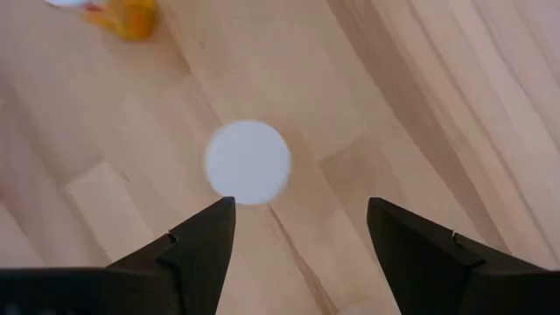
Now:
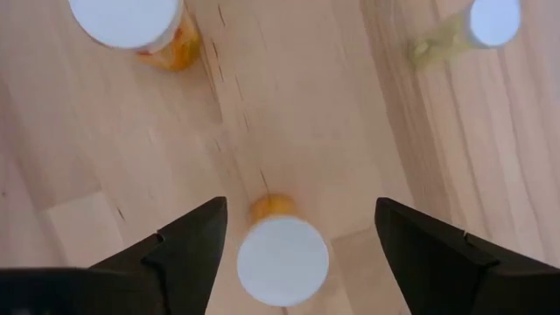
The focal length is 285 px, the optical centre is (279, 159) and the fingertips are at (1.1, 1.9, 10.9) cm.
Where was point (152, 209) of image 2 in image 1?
[153, 171]
